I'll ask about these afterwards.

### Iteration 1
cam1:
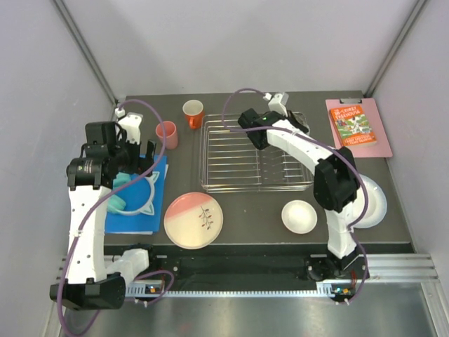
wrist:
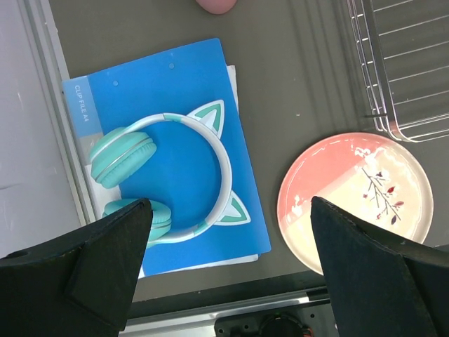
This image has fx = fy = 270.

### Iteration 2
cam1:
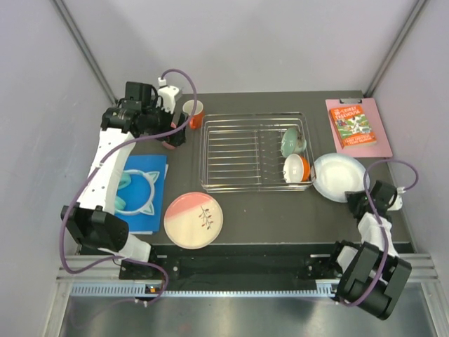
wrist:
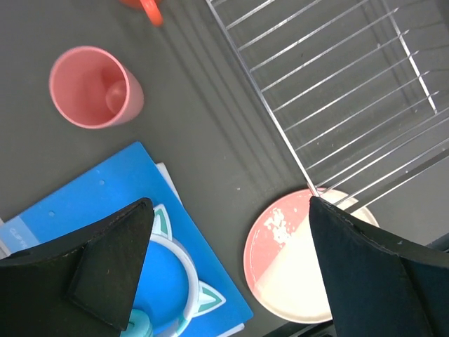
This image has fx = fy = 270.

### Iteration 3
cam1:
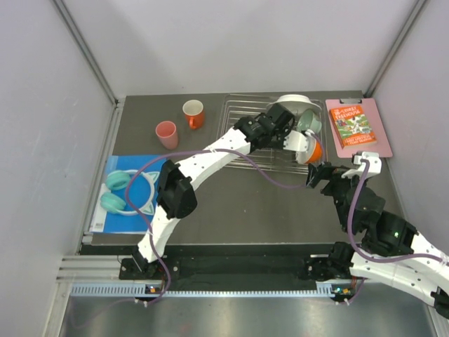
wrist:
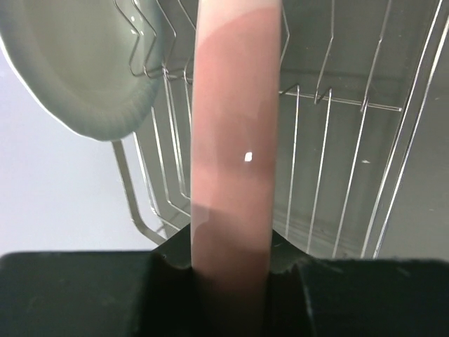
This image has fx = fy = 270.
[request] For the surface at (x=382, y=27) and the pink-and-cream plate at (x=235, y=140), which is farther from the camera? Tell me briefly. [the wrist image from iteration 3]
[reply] the surface at (x=382, y=27)
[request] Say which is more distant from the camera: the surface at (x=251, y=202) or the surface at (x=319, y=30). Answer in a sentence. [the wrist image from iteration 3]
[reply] The surface at (x=319, y=30), it's more distant.
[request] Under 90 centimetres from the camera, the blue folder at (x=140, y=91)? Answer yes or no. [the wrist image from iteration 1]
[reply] Yes.
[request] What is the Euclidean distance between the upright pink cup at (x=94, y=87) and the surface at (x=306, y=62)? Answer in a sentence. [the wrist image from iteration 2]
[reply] I'd say 27.8 centimetres.
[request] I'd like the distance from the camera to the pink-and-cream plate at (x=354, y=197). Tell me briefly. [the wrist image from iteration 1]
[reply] 38.1 centimetres, roughly.
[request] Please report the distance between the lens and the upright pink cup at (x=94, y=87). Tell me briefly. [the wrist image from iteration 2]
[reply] Close to 33.8 centimetres.
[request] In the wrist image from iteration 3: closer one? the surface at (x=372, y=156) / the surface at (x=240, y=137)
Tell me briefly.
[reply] The surface at (x=240, y=137).
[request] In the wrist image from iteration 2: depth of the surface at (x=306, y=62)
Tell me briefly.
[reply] 37.3 centimetres from the camera.
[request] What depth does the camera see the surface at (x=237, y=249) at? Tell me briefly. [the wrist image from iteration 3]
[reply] About 6.2 centimetres.
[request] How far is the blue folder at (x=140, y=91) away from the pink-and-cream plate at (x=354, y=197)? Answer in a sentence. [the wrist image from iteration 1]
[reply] The distance is about 33.8 centimetres.
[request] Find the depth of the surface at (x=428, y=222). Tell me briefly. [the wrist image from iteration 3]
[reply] Roughly 25.4 centimetres from the viewpoint.
